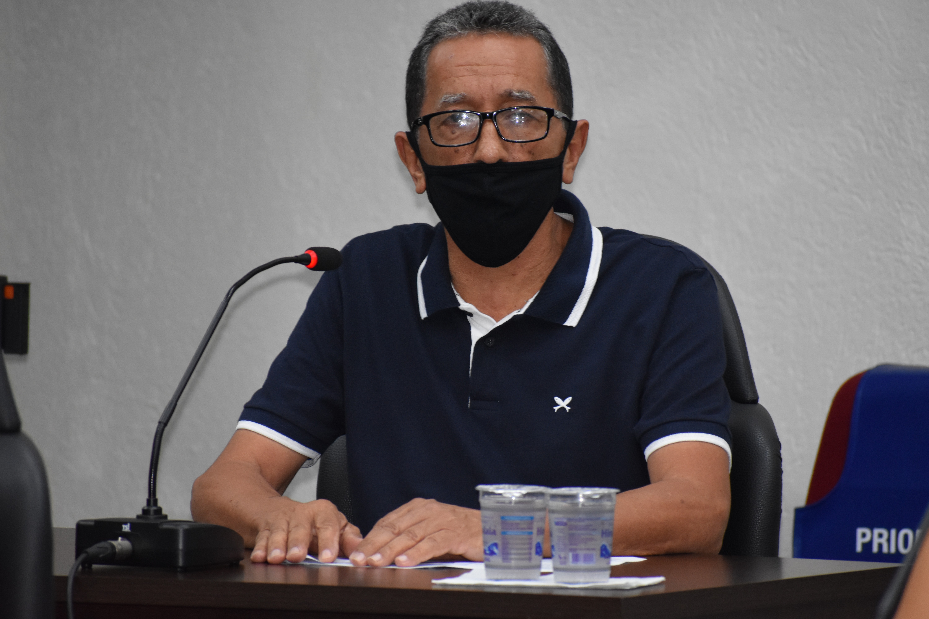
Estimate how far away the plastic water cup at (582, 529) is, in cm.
961.5
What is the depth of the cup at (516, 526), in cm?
963.9
